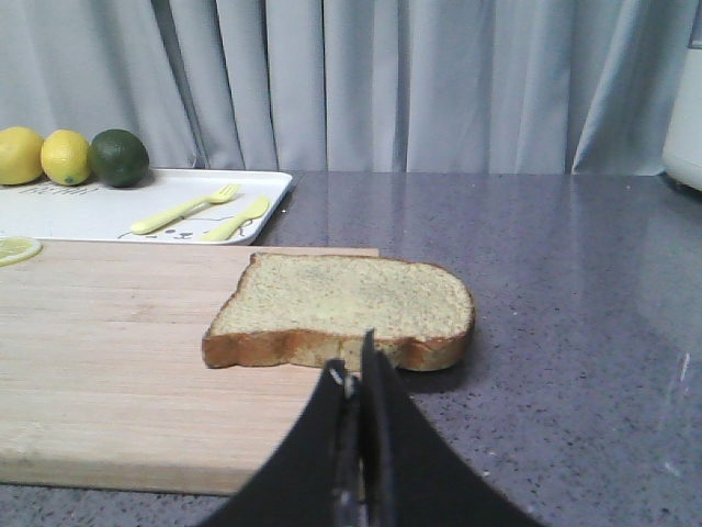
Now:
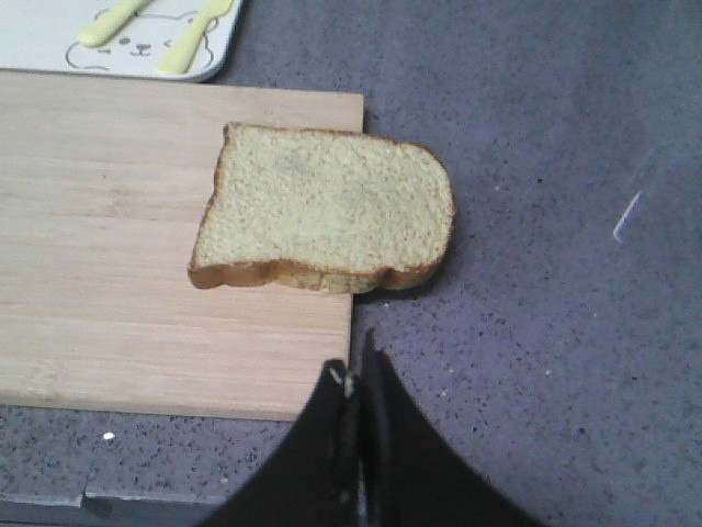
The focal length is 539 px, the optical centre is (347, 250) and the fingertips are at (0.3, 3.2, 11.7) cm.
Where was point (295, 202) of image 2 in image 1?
[314, 295]
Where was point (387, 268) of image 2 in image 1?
[408, 338]
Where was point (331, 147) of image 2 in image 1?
[349, 264]
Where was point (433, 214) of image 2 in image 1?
[451, 305]
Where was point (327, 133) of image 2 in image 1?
[345, 257]
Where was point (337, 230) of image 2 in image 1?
[355, 312]
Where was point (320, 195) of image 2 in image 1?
[339, 291]
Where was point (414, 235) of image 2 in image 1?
[433, 317]
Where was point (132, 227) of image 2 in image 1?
[151, 328]
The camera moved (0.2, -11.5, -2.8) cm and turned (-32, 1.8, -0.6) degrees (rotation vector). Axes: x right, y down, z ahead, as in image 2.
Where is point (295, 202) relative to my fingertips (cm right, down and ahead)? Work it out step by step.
Match in image 1: (314, 295)
Lens distortion: small
Without the rotation = (314, 295) rotated by (32, -1.8, 0.6) degrees = (293, -28)
Parallax in y = -28 - 202 = -230 px
Pixels from centre = -28 - 250 = -278 px
Depth = (focal length · move down - pixels from centre · move ahead) / parallax = (539 · (-11.5) - (-278) · (-2.8)) / (-230) = (-6198.5 - 778.4) / (-230) = -6976.9 / (-230) = 30.3 cm
Right of the camera = (x - centre x) · depth / focal length = (295 - 347) · 30.3 / 539 = -2.9 cm
Down from the camera = (y - centre y) · depth / focal length = (202 - 250) · 30.3 / 539 = -2.7 cm
From the fingertips = (right, down, depth) - fingertips = (-2.9, -2.7, 30.3) - (0.3, 3.2, 11.7) = (-3.2, -5.9, 18.6) cm
Between the fingers? no
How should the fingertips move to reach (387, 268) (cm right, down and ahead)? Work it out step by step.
Match in image 1: (408, 338)
Lens distortion: small
Without the rotation = (408, 338) rotated by (32, -1.8, 0.6) degrees = (395, 25)
Parallax in y = 25 - 268 = -243 px
Pixels from centre = 25 - 250 = -225 px
Depth = (focal length · move down - pixels from centre · move ahead) / parallax = (539 · (-11.5) - (-225) · (-2.8)) / (-243) = (-6198.5 - 630) / (-243) = -6828.5 / (-243) = 28.1 cm
Right of the camera = (x - centre x) · depth / focal length = (387 - 347) · 28.1 / 539 = 2.1 cm
Down from the camera = (y - centre y) · depth / focal length = (268 - 250) · 28.1 / 539 = 0.9 cm
From the fingertips = (right, down, depth) - fingertips = (2.1, 0.9, 28.1) - (0.3, 3.2, 11.7) = (1.8, -2.3, 16.4) cm
Between the fingers? no
